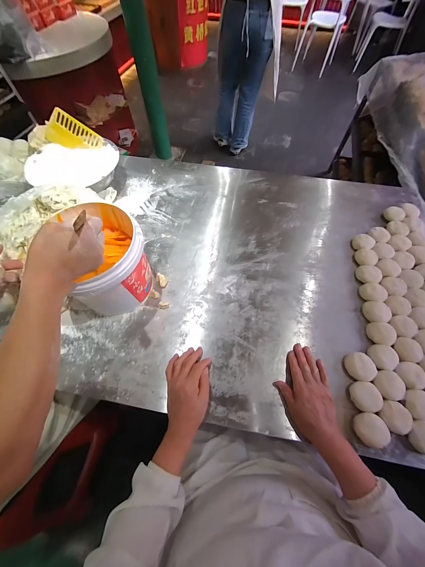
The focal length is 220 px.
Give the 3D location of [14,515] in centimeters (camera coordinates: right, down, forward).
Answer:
(-63.0, 74.0, 70.0)

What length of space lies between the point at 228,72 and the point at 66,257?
2071mm

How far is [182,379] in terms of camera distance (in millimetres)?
423

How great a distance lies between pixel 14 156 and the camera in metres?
0.829

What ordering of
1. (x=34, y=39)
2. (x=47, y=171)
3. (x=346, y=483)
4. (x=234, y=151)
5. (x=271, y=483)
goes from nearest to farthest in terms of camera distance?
(x=346, y=483)
(x=271, y=483)
(x=47, y=171)
(x=34, y=39)
(x=234, y=151)

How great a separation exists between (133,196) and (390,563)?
956 millimetres

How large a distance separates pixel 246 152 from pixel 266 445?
7.801 feet

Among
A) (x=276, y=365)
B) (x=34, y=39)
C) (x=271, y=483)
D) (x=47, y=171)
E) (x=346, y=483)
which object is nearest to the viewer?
(x=346, y=483)

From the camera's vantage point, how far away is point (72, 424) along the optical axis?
2.169 ft

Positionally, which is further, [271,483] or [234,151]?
[234,151]

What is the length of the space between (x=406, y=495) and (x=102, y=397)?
971mm

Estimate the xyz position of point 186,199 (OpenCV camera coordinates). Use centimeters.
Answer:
(-8.7, -28.1, 74.0)

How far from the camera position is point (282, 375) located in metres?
0.491

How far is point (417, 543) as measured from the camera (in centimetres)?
29.7

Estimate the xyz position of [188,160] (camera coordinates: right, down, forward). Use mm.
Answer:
(-237, -1234, 2204)

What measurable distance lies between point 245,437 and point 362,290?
48.1 centimetres

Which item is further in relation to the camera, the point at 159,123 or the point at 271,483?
the point at 159,123

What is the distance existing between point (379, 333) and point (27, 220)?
94.3 cm

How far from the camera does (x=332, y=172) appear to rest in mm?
1982

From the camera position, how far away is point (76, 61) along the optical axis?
55.64 inches

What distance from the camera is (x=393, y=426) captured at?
1.400 ft

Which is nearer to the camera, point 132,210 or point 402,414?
point 402,414

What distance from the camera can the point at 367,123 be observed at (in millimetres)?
1482
